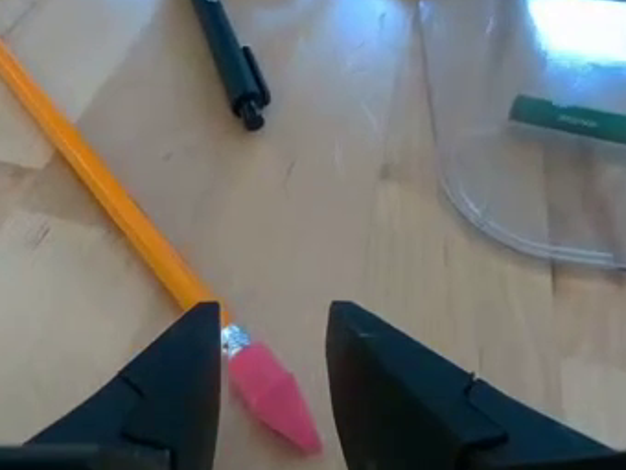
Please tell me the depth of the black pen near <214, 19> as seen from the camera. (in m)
0.210 metres
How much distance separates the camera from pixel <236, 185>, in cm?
17.0 centimetres
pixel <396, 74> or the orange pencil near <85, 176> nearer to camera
The orange pencil near <85, 176>
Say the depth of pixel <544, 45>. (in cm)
24.2 centimetres
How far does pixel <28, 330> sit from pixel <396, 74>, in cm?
15.1 centimetres
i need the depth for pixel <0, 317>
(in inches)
5.1 inches
